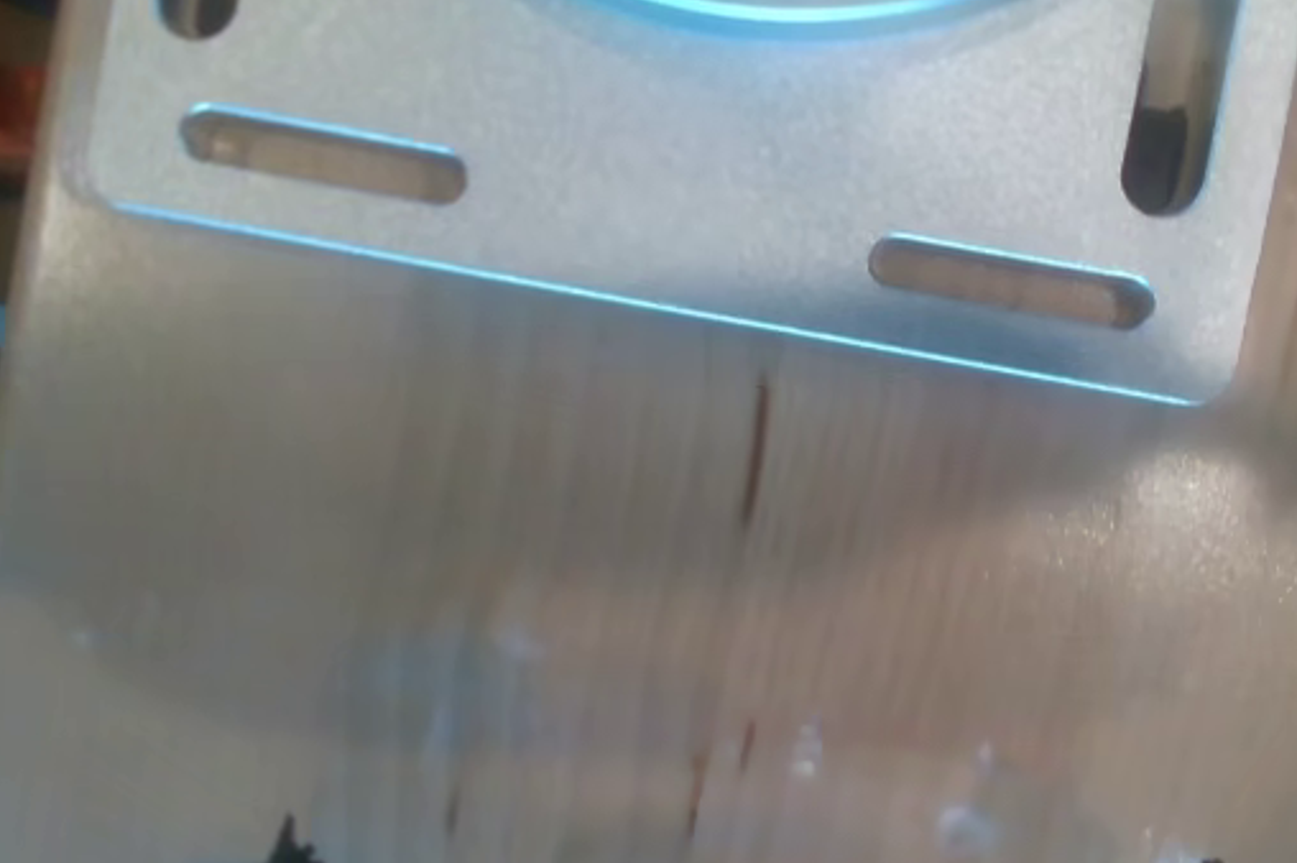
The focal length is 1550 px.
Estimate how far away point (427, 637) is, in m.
0.174
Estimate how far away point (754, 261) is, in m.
0.168
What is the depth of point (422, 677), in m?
0.174
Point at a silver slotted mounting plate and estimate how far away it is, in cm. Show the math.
Location: (693, 108)
Opposite edges: (88, 149), (1277, 149)
Span in pixels = 1277 - 88 = 1189 px
Real span ≈ 12.6 cm
Depth = focal length · real span / span in pixels = 1550 · 12.6 / 1189 = 16.4 cm
